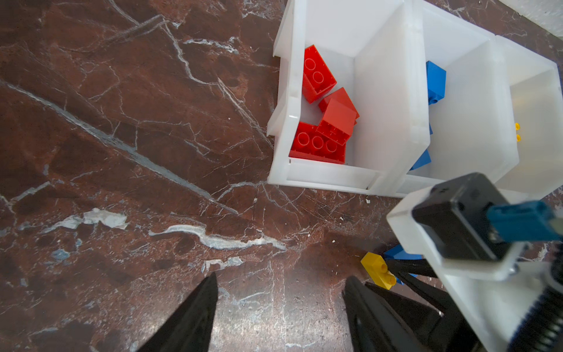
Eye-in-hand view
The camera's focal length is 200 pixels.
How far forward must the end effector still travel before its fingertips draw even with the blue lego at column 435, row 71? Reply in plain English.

The blue lego at column 435, row 71 is 8.7 inches ahead.

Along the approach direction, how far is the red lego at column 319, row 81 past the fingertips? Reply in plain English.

About 7.0 inches.

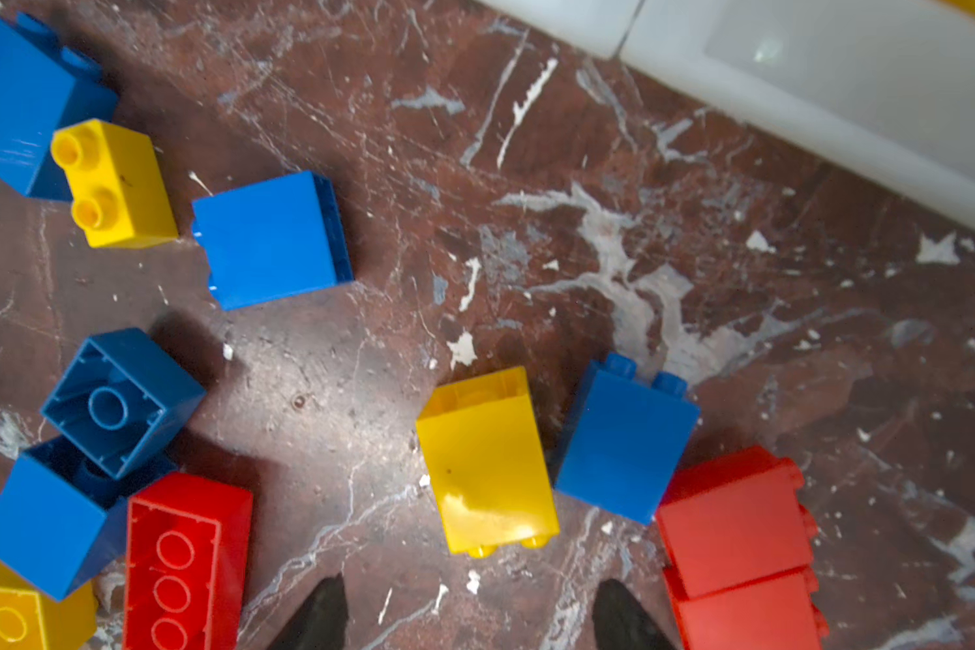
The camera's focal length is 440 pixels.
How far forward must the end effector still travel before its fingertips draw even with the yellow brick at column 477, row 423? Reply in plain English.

The yellow brick at column 477, row 423 is 1.4 inches ahead.

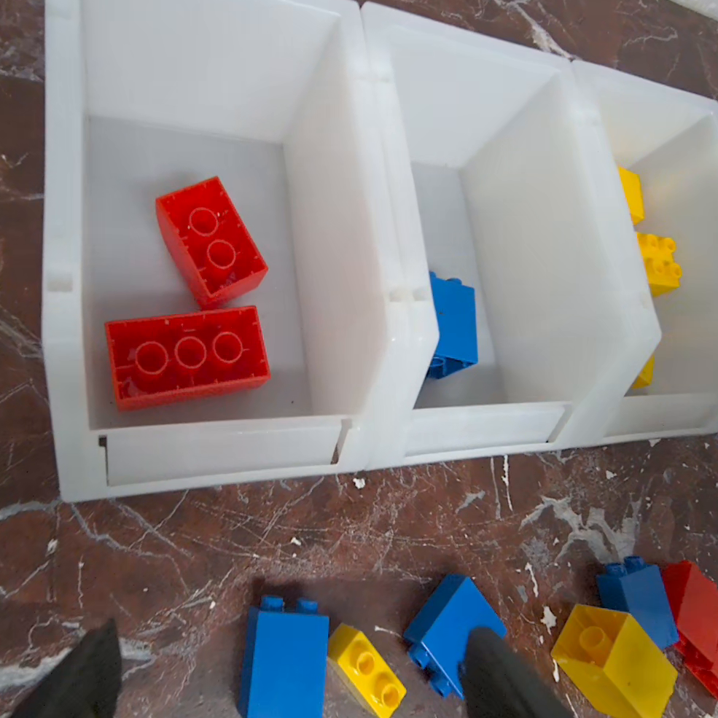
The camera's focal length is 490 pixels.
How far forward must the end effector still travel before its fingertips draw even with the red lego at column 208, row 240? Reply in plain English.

The red lego at column 208, row 240 is 6.3 inches ahead.

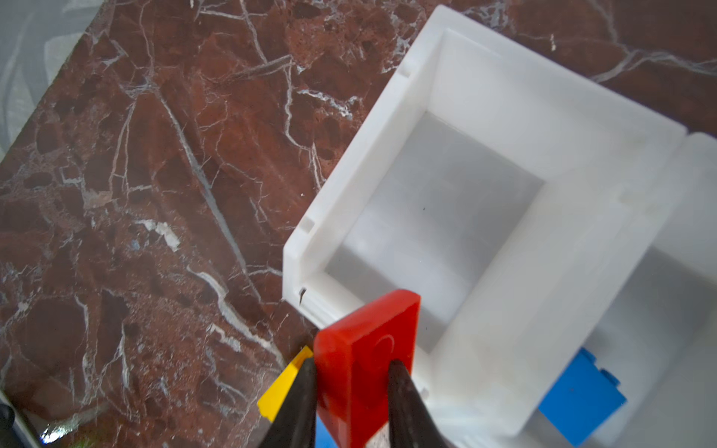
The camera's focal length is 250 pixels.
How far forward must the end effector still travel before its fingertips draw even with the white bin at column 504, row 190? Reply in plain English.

The white bin at column 504, row 190 is 4.5 inches ahead.

